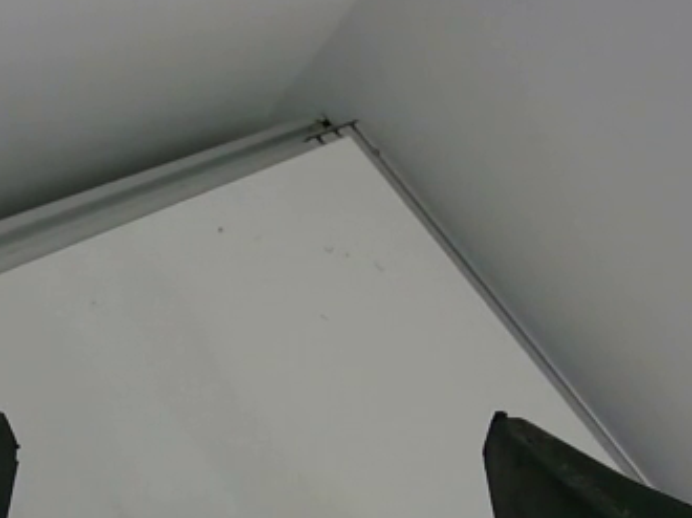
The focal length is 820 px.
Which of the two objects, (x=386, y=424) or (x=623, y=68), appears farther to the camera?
(x=623, y=68)

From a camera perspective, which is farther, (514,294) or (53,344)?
(514,294)

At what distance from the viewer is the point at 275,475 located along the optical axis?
0.51 meters

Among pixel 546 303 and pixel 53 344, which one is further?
pixel 546 303

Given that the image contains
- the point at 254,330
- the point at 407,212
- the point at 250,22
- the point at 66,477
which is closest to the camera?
the point at 66,477

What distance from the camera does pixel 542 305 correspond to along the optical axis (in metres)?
0.81

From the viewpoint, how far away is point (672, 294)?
2.421 ft

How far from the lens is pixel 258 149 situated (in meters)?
0.75

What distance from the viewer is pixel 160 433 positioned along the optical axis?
0.48 m

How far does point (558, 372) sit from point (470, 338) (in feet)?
0.41

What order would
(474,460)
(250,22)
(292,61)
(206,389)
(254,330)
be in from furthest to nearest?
(292,61)
(250,22)
(474,460)
(254,330)
(206,389)

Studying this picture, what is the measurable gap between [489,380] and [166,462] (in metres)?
0.32

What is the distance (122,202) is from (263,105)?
30.6 centimetres

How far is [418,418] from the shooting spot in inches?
24.41

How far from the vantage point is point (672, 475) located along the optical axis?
2.569 ft

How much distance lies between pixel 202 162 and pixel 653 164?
37.6cm

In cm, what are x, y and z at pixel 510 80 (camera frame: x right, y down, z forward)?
(14.5, -15.7, 76.0)

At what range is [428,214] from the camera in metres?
0.80

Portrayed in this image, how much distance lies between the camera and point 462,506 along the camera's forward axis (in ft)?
1.94

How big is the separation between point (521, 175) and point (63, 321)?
455 mm

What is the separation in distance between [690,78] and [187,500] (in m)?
0.51

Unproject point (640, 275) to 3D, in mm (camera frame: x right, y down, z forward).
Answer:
(259, 16, 748)

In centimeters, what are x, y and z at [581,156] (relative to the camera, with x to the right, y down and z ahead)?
(20.5, -8.8, 74.6)
